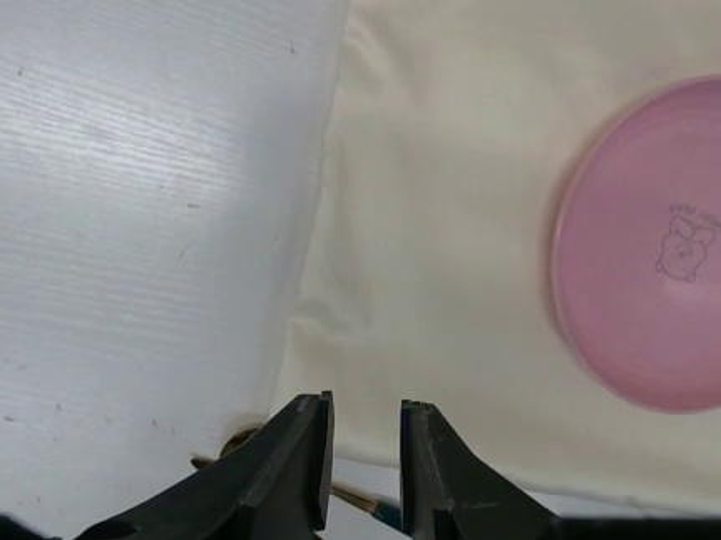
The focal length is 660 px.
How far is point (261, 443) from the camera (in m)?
0.113
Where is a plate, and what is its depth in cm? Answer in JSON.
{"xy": [706, 226], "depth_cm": 40.3}
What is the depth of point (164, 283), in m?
0.354
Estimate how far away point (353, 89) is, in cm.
34.5
